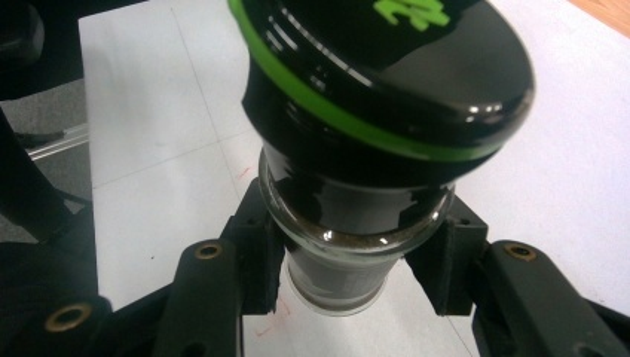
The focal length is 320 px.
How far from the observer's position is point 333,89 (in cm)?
4.4

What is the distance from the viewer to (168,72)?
1.068 ft

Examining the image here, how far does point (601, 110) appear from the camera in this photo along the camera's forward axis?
263 mm

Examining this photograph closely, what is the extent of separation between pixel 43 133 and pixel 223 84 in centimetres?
125.8

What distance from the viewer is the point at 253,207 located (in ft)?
0.280

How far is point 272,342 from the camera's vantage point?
0.192 m

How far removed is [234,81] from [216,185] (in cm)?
11.6

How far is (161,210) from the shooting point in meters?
0.245

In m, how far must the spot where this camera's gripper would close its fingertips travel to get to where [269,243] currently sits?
0.041

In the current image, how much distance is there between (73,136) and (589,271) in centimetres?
142.2

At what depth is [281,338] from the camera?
0.193m

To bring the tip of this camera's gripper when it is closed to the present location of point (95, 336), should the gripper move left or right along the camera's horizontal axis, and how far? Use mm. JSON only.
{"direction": "left", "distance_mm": 44}

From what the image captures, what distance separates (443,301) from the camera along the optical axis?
0.078 metres

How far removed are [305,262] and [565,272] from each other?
20.0 cm

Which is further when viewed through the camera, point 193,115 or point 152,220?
point 193,115

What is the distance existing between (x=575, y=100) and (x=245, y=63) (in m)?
0.299

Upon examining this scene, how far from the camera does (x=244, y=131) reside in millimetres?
279

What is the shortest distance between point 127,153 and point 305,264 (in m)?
0.250

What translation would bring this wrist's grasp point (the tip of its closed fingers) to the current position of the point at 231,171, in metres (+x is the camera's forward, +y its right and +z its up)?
(0.146, -0.075, 0.012)

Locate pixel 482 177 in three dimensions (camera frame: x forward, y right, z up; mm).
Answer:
(240, 125, 0)

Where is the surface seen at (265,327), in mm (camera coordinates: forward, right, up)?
(197, -30, -92)

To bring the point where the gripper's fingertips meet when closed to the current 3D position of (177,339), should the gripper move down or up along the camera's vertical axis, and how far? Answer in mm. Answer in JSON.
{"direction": "down", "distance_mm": 17}

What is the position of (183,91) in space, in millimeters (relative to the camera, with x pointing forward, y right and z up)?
(309, -126, 83)

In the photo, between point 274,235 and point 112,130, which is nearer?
point 274,235

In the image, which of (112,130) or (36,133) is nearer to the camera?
(112,130)

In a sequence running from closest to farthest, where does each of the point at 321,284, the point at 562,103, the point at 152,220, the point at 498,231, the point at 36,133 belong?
the point at 321,284 → the point at 498,231 → the point at 152,220 → the point at 562,103 → the point at 36,133

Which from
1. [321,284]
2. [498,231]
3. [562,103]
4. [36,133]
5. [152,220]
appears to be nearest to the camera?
[321,284]
